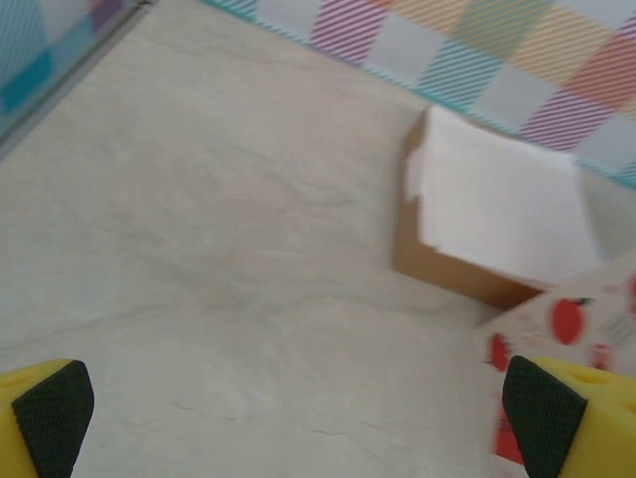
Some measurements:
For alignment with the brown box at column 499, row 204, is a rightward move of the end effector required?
Yes.
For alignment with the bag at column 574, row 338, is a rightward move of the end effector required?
Yes.
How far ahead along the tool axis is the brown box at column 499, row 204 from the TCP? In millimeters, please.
331 millimeters along the approach axis.
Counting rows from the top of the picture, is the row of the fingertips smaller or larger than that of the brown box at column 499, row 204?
The row number is larger for the fingertips.
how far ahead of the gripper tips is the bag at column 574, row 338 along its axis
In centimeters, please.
16.8 centimeters in the pointing direction.
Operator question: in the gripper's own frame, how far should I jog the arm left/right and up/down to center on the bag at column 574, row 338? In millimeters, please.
The sideways and vertical offset from the gripper's axis to the bag at column 574, row 338 is 205 millimeters to the right and 139 millimeters down.
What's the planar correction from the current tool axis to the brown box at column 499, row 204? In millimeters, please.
Go 213 millimeters to the right and 103 millimeters down.
